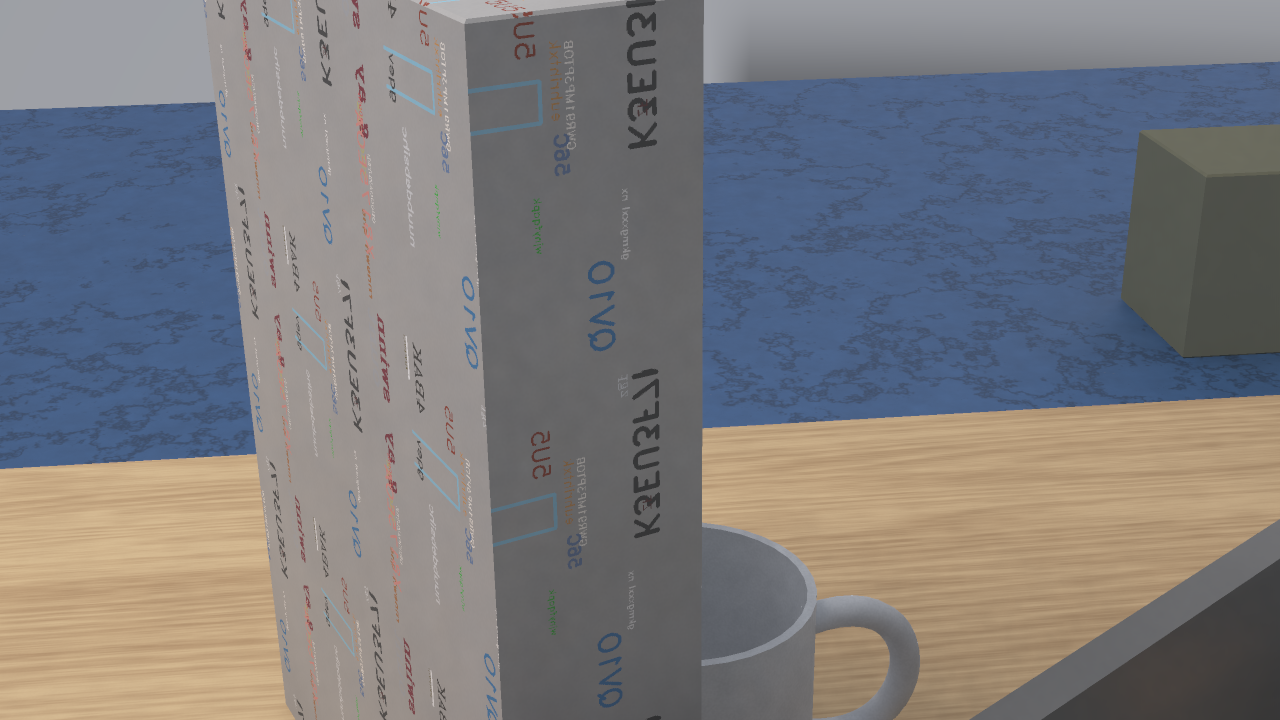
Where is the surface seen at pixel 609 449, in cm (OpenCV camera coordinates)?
(-0.7, 2.0, 36.9)

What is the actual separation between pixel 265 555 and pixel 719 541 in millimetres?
235

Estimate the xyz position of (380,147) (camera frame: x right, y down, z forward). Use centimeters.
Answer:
(-6.0, -4.9, 37.5)

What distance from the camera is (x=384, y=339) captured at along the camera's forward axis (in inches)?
15.80

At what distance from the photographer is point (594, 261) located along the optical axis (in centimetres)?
35.0

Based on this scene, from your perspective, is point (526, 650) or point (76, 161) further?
point (76, 161)

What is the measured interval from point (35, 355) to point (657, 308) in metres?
2.795

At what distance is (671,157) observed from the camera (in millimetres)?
350

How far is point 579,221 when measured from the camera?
34.4 cm

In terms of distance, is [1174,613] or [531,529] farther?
[1174,613]

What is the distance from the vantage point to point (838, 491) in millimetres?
738

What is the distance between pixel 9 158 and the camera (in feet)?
13.472

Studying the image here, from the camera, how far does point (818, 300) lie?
313.8 cm

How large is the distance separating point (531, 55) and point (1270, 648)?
27.4 centimetres

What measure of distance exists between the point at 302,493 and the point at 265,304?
0.060 m

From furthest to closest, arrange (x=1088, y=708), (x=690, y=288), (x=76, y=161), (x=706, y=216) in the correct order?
1. (x=76, y=161)
2. (x=706, y=216)
3. (x=1088, y=708)
4. (x=690, y=288)

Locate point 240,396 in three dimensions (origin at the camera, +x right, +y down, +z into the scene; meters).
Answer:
(-0.676, 0.062, 2.760)

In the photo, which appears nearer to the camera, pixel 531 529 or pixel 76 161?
pixel 531 529

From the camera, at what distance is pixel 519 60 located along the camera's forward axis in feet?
1.066

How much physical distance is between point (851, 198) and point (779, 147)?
446mm

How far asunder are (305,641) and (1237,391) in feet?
8.051

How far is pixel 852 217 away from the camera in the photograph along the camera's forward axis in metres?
3.597

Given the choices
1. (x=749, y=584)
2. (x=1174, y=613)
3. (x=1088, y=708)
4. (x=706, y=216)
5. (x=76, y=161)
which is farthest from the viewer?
(x=76, y=161)
